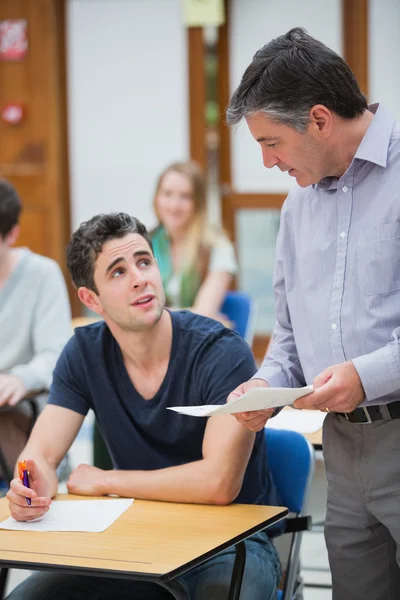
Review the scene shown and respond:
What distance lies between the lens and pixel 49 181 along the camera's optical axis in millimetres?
11368

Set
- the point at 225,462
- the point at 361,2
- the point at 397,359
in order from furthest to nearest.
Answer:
the point at 361,2 > the point at 225,462 > the point at 397,359

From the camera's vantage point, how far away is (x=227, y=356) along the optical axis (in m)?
3.88

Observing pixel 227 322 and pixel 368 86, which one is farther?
pixel 368 86

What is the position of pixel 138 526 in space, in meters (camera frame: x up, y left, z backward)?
(-0.49, 0.13, -3.38)

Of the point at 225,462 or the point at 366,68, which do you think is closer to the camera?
the point at 225,462

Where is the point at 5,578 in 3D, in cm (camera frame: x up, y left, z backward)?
(-68, 48, -380)

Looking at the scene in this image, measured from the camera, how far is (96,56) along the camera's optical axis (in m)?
11.3

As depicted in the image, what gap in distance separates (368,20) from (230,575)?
7.39 m

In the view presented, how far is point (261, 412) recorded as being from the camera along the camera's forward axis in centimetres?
329

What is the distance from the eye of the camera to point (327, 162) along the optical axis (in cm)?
320

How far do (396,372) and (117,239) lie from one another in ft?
4.42

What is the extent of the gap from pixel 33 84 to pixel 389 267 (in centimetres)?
854

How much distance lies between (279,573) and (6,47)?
8.22 meters

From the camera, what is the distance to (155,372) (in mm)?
3994

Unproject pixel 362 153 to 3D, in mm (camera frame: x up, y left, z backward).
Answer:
(297, -329, -3149)

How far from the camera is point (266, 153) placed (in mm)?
3246

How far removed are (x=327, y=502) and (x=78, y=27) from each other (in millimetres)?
8359

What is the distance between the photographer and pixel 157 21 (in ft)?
36.2

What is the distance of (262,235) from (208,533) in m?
8.00

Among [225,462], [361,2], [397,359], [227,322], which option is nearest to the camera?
[397,359]

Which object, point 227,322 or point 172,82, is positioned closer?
point 227,322

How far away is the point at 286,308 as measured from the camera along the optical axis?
11.9ft
